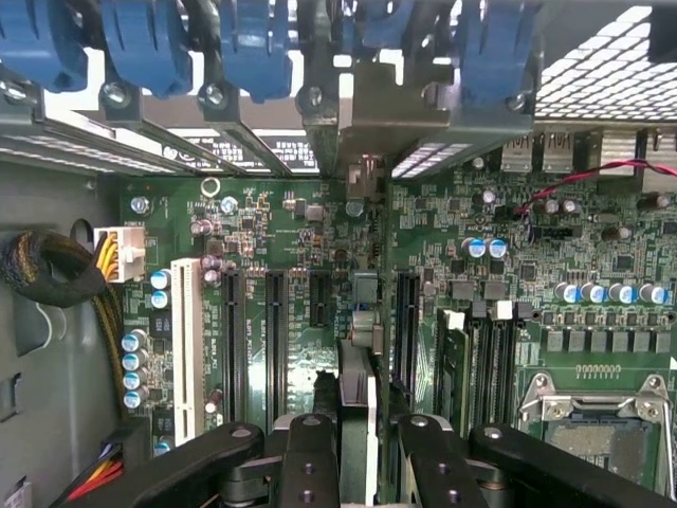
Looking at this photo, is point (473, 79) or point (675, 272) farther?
point (675, 272)

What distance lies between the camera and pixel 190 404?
0.190 metres

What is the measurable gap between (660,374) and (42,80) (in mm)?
262

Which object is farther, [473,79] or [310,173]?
[310,173]

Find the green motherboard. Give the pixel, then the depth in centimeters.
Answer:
[316,265], 19.7 centimeters

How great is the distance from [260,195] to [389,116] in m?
0.119

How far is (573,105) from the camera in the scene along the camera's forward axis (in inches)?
5.43

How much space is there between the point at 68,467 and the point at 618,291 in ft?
0.829

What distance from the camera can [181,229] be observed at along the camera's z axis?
0.195m

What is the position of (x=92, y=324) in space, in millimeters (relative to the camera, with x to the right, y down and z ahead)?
(-111, 30, 187)

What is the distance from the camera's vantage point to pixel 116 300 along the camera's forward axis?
0.191 metres

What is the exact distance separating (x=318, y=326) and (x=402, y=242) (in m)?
0.056

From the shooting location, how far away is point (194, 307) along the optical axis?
0.189 meters

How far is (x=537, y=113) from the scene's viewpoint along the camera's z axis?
151mm

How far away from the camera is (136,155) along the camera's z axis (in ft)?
0.444

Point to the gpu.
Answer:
[358, 349]

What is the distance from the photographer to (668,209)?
0.638 feet

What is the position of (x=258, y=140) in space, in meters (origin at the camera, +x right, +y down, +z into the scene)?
(-0.020, -0.031, 0.107)
